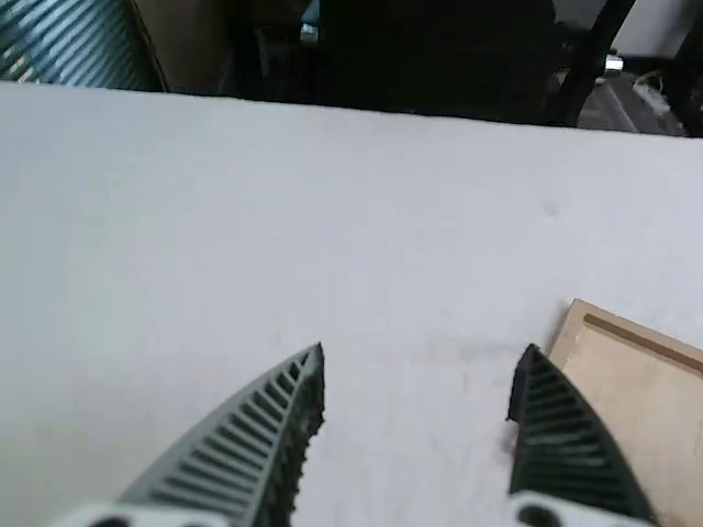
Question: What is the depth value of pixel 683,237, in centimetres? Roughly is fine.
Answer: 34 cm.

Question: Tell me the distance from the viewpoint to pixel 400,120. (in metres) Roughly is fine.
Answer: 0.42 m.

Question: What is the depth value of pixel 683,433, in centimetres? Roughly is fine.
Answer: 26 cm.

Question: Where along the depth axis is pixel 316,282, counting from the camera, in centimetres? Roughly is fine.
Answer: 31 cm.

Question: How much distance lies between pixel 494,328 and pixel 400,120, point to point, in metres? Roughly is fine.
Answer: 0.21 m.

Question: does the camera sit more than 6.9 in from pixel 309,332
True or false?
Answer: True.

